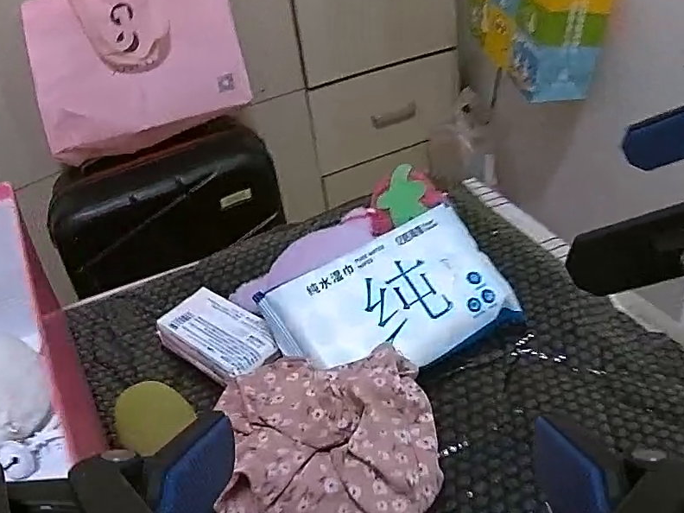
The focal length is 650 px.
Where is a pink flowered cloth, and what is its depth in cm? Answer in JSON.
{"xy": [332, 450], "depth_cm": 27.4}
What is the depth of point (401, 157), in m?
1.356
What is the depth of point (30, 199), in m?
0.996
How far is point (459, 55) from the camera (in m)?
1.298
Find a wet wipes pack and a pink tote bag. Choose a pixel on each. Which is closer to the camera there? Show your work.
Wet wipes pack: pixel (423, 290), depth ≈ 33.8 cm
Pink tote bag: pixel (136, 56), depth ≈ 86.7 cm
Depths: 33.8 < 86.7
Closer to the camera: wet wipes pack
